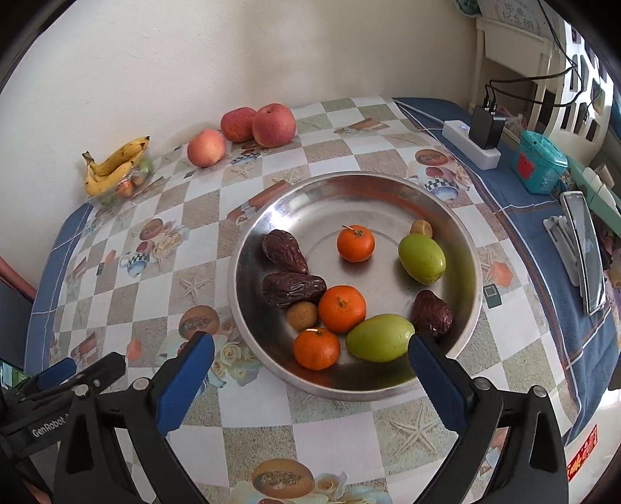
Robot gripper fingers open to 2cm: is the small orange fruit at <315, 347> narrow enough to fit between them?
1: No
2: Yes
1: No
In the wrist camera image, does the metal dish at <384, 203> need to be moved right or left to be at the date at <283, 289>?
1: left
2: right
1: left
If the small tan fruit at <302, 314> marks the destination, how far should the metal dish at <384, 203> travel left/right, up/down and forward/back as the camera sees it?
1: right 9.1cm / up 11.1cm / back 6.2cm
2: left 9.1cm / down 11.1cm / back 6.2cm
3: right 9.1cm / down 11.1cm / back 6.2cm
4: left 9.1cm / up 11.1cm / back 6.2cm
2: left 9.1cm / down 11.1cm / back 6.2cm
If the robot picked up the small orange fruit at <315, 347>, which way would it have to carry it in the image to reach the metal dish at <384, 203>, down or up?
1: up
2: down
1: up
For the metal dish at <384, 203> to reach the small orange fruit at <315, 347>, which depth direction relative to the camera is needed: farther or closer?
1: closer
2: farther
1: closer
With the metal dish at <384, 203> as the fixed target, is the date moved down or up in the image?
1: down
2: up
2: up
